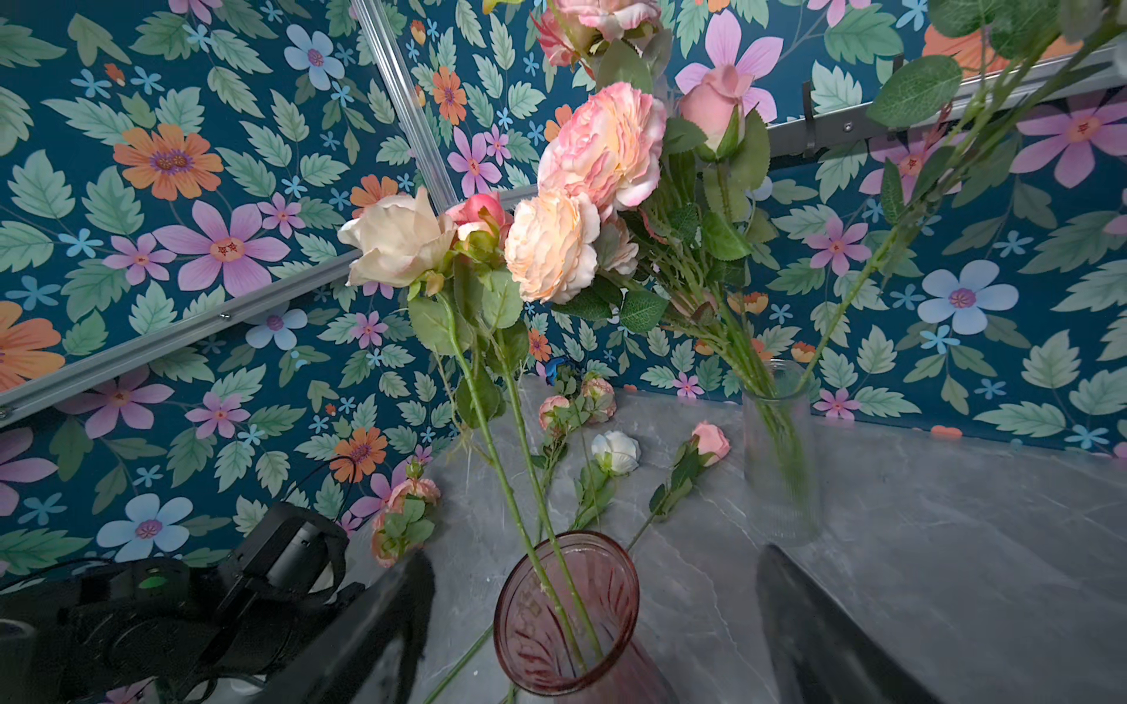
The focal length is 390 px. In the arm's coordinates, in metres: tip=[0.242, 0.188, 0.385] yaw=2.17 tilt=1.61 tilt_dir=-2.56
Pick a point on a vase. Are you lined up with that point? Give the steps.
Vase: at (537, 661)
Where the gripper would land, going straight down: below the picture
Offset right in the picture ~ -0.084 m
Offset up in the picture ~ 0.089 m
Picture right, in the arm's axes = (cos(yaw), sin(yaw)) = (cos(2.17), sin(2.17)) = (-0.564, 0.826)
Picture up, in the arm's axes = (-sin(yaw), cos(yaw)) = (-0.826, -0.564)
Move = offset right * picture right + offset up * picture up = -0.084 * (-0.564, 0.826) + 0.089 * (-0.826, -0.564) = (-0.026, -0.120) m
Goal = tip + move = (0.242, 0.188) + (-0.026, -0.120) = (0.216, 0.068) m
Length of the move = sqrt((-0.026)**2 + (-0.120)**2) = 0.123 m
Lined up (within 0.02 m)? 0.123 >= 0.02, so no
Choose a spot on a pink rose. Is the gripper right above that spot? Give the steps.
Pink rose: at (604, 152)
Where the gripper would land, going straight down: below the picture
Offset right in the picture ~ 0.035 m
Offset up in the picture ~ 0.190 m
Picture right, in the arm's axes = (cos(yaw), sin(yaw)) = (cos(2.17), sin(2.17)) = (-0.564, 0.826)
Picture up, in the arm's axes = (-sin(yaw), cos(yaw)) = (-0.826, -0.564)
Move = offset right * picture right + offset up * picture up = 0.035 * (-0.564, 0.826) + 0.190 * (-0.826, -0.564) = (-0.177, -0.078) m
Goal = tip + move = (0.242, 0.188) + (-0.177, -0.078) = (0.065, 0.110) m
Length of the move = sqrt((-0.177)**2 + (-0.078)**2) = 0.193 m
Lined up (within 0.02 m)? 0.193 >= 0.02, so no
